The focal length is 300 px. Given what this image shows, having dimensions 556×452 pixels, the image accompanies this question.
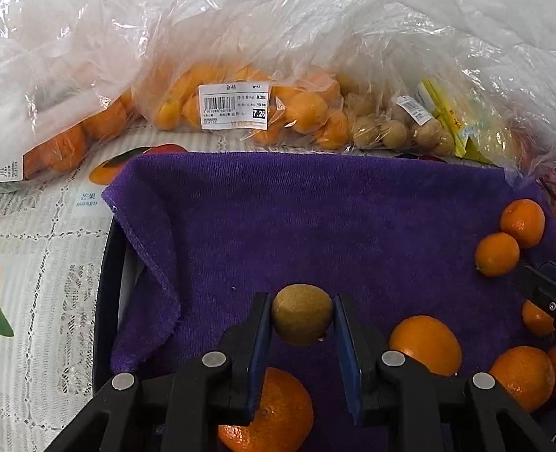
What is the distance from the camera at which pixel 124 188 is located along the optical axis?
147 millimetres

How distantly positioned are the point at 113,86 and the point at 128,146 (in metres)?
0.134

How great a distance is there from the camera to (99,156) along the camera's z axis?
0.209 m

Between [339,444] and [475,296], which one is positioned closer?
[339,444]

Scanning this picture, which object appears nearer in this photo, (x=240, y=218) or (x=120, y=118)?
(x=240, y=218)

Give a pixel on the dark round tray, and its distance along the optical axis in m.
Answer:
[104, 277], 0.120 m

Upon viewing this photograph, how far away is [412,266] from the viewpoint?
181 mm

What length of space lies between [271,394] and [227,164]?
0.124 meters

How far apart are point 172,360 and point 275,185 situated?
0.116 meters

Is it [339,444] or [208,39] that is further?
[208,39]

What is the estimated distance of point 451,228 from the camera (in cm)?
20.5

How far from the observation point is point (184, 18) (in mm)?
96

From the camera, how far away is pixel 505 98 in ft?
0.497

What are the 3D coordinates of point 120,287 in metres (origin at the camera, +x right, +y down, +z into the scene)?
(-0.079, 0.031, 0.134)

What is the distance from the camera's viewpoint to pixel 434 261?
0.185 meters

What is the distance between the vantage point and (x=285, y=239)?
18.2 centimetres

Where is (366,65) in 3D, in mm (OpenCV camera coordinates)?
(66, -124, 202)

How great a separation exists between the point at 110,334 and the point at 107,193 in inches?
2.94
